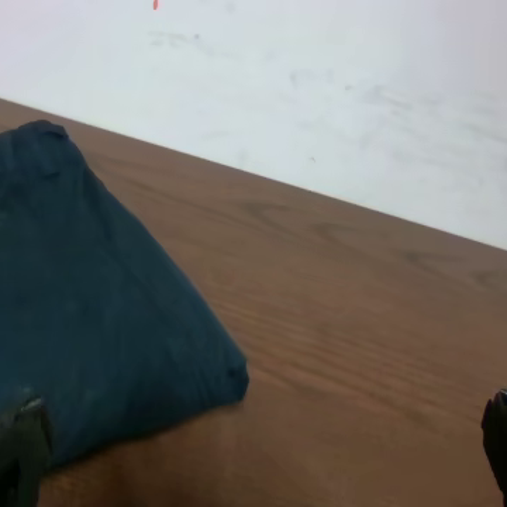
The navy cloth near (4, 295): still ahead of the fingertips after they advance 20 centimetres in the direction they face? Reply YES or NO. NO
Which direction and how far sideways to align the fingertips with the navy cloth? Roughly is fine. Spell it out. fifteen centimetres to the left
